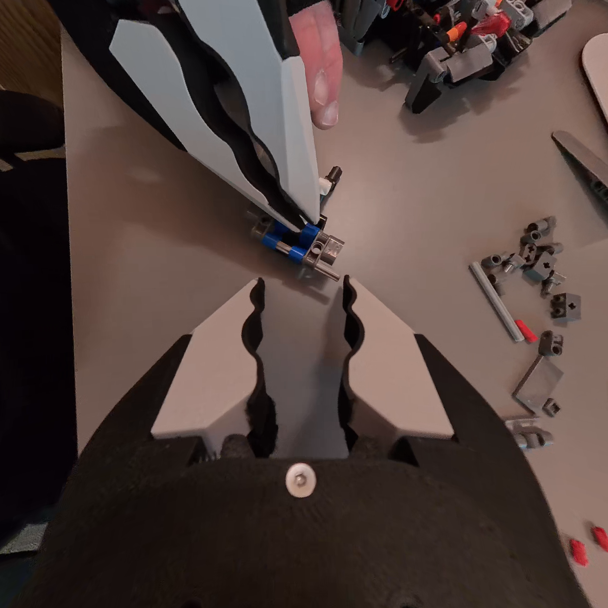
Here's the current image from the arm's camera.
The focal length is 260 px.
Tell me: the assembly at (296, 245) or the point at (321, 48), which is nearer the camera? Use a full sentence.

Between the point at (321, 48) and the assembly at (296, 245), the nearer to the camera turns out to be the point at (321, 48).

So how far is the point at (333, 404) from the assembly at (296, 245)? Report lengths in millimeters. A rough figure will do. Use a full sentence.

The estimated distance from the assembly at (296, 245) to the point at (333, 404) is 96 mm.

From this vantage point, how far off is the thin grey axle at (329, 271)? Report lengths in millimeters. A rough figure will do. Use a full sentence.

The distance from the camera to the thin grey axle at (329, 271) is 142 mm.

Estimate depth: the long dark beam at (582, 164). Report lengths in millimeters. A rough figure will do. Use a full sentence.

The depth of the long dark beam at (582, 164) is 181 mm.

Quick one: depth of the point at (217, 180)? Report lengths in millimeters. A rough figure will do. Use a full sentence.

The z-distance from the camera to the point at (217, 180) is 169 mm.

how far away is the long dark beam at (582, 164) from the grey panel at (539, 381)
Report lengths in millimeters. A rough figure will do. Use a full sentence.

The estimated distance from the long dark beam at (582, 164) to the grey panel at (539, 381) is 158 mm.

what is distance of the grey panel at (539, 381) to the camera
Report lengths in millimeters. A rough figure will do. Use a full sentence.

The range from the camera to the grey panel at (539, 381) is 154 mm.

